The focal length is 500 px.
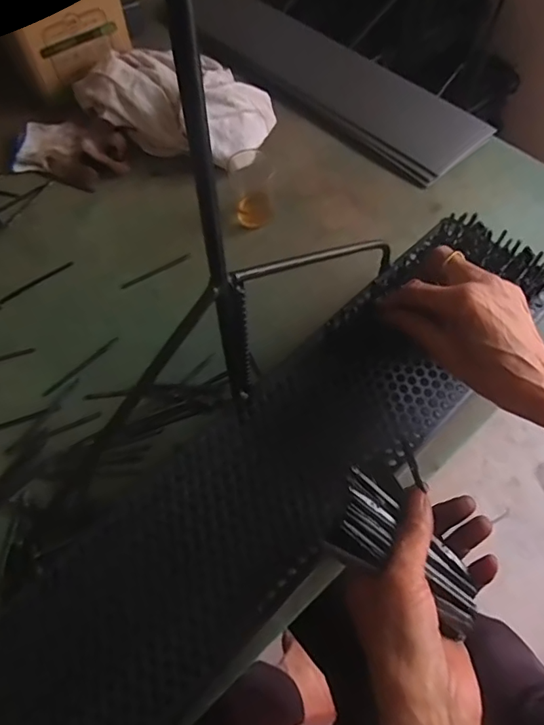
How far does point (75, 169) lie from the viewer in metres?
0.689

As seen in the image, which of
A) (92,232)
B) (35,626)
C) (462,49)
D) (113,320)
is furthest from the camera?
(462,49)

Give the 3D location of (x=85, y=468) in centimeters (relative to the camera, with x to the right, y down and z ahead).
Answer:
(-18.5, 10.5, 49.0)

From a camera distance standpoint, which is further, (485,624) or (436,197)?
(436,197)

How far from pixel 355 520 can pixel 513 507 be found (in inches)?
34.88

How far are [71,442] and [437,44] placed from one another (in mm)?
1121

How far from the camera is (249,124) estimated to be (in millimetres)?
671

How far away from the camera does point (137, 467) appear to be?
49.6cm

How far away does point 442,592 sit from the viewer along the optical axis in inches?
12.04

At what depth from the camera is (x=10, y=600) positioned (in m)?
0.417

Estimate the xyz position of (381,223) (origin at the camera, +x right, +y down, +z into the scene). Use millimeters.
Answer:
(144, -183, 651)

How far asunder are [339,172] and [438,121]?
0.206 m

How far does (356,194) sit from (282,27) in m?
0.390

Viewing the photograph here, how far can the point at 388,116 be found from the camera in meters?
0.780

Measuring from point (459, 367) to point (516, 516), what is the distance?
857 millimetres

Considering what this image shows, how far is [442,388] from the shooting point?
439mm

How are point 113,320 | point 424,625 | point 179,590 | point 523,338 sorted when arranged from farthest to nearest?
point 113,320 → point 179,590 → point 523,338 → point 424,625

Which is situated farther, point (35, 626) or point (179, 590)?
point (179, 590)

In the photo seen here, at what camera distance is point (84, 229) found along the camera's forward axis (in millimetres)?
651

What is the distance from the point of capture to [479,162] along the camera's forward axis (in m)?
0.696

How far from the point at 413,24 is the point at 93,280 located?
92.6 centimetres

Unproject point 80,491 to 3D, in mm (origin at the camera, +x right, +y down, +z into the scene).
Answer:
(-185, 125, 479)

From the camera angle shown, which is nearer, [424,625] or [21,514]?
[424,625]
